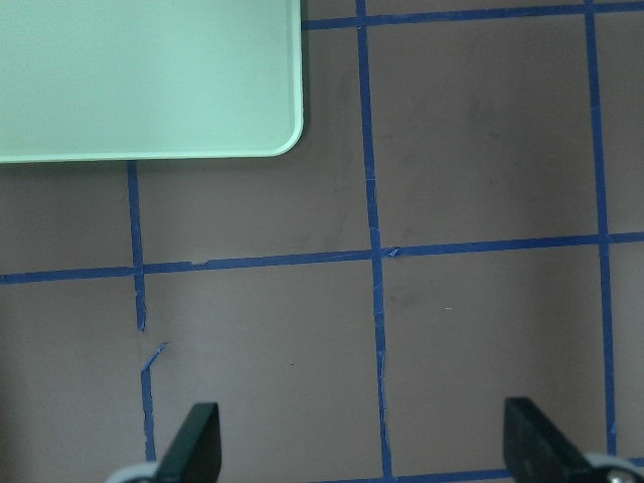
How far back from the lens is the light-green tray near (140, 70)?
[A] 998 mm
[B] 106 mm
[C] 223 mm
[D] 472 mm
[D] 472 mm
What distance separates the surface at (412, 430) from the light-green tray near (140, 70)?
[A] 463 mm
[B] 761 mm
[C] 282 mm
[A] 463 mm
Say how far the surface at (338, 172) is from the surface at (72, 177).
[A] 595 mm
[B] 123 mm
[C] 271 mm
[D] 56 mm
[C] 271 mm
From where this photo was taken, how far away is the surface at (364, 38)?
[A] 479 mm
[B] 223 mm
[A] 479 mm
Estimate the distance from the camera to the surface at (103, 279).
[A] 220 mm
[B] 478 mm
[B] 478 mm
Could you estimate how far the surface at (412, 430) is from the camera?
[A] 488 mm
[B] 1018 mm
[A] 488 mm
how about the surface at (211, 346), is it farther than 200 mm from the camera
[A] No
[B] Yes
[B] Yes
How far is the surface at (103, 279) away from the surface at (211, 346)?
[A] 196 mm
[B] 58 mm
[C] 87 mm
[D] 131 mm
[D] 131 mm
